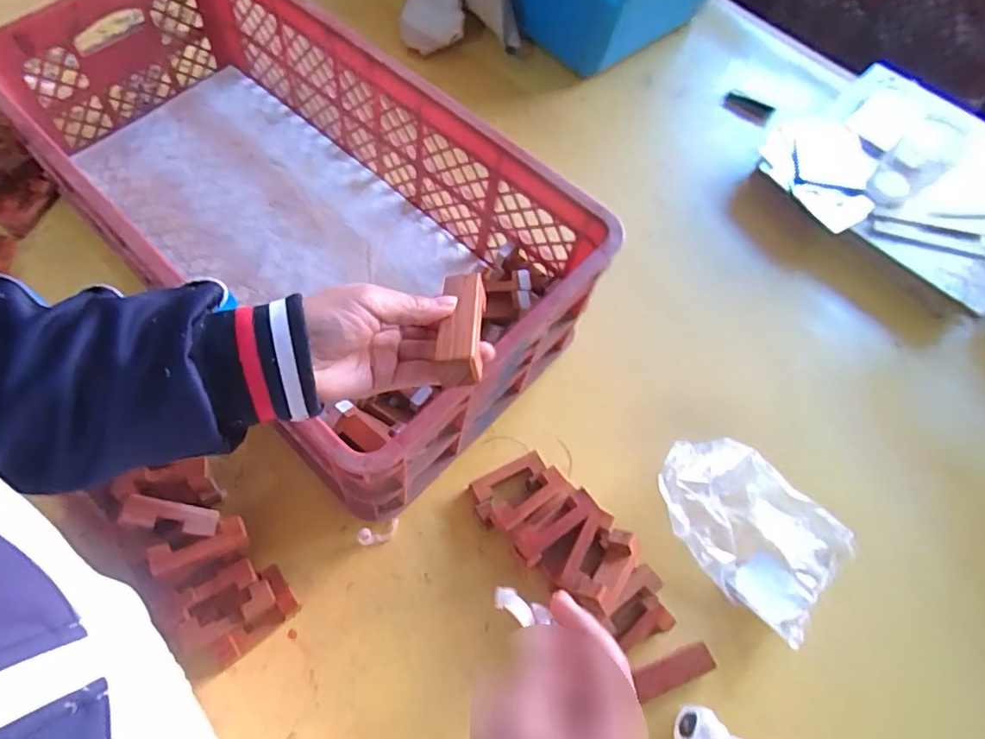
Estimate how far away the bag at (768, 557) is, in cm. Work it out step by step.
Endpoints: (664, 459), (823, 593)
True size ≈ 19.9 cm
Size in the image = √((823 − 664)² + (593 − 459)²) = 208 px
Focal length ≈ 580 px
Depth = focal length × true size / size in the image = 580 × 19.9 / 208 = 55.5 cm
